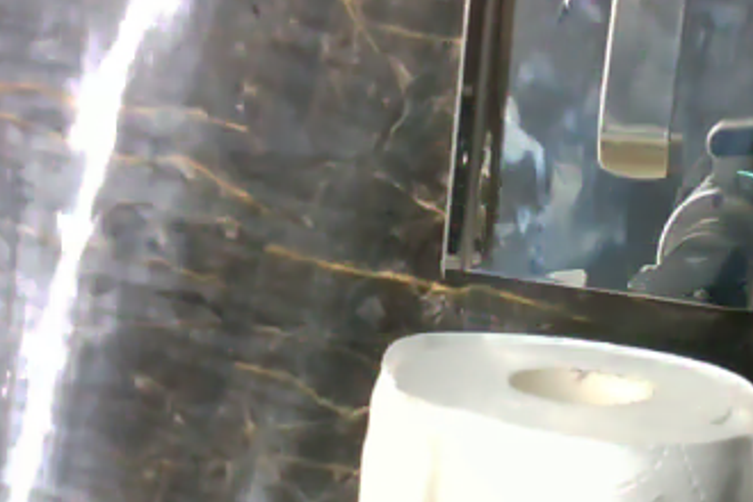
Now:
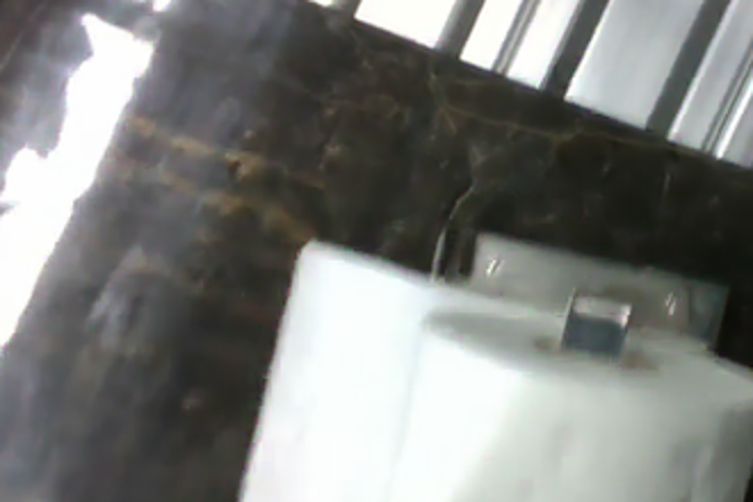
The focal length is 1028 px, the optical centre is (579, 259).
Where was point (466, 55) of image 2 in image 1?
out of view
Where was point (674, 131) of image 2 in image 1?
out of view
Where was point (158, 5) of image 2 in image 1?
out of view
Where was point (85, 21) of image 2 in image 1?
out of view
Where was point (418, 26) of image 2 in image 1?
out of view
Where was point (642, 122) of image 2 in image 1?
out of view
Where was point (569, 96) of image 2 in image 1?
out of view
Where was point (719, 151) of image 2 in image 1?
out of view
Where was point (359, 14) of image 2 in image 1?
out of view
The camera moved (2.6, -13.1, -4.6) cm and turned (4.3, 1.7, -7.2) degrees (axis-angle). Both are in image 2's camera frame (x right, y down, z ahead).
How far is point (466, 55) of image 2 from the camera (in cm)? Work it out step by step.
Match in image 1: out of view, so can't triangulate
Estimated depth ≈ 37.3 cm
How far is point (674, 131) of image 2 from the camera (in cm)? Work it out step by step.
Match in image 1: out of view, so can't triangulate
Estimated depth ≈ 37.1 cm
